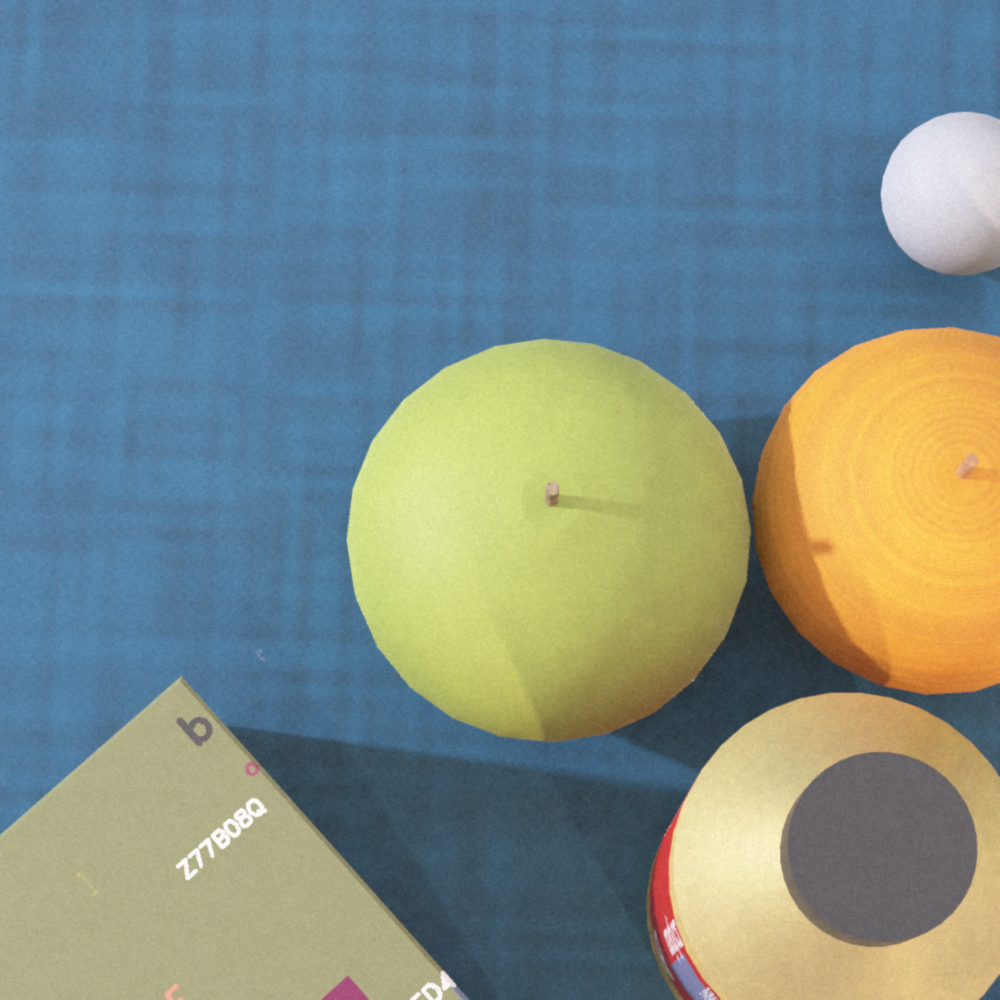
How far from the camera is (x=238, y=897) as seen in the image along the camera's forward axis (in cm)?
51.2

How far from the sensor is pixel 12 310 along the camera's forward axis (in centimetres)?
60.3

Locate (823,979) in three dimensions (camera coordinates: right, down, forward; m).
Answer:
(0.053, 0.079, 0.465)

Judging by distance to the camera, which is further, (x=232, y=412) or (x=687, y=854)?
(x=232, y=412)

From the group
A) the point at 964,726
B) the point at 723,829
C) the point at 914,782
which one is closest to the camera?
the point at 914,782

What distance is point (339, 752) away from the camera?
0.583m

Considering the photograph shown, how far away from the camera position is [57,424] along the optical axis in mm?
598

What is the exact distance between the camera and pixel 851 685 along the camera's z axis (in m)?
0.586

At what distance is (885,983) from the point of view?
1.525 feet

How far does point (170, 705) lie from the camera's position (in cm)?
51.9

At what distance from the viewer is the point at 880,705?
487 mm

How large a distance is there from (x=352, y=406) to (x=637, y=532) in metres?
0.100

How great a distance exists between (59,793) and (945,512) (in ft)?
0.564

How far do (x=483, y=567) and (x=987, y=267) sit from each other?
0.138 m

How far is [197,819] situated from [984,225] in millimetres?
202

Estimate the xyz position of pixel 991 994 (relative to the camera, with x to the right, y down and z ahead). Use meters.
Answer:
(0.100, 0.100, 0.572)

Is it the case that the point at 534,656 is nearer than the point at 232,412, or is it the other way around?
the point at 534,656
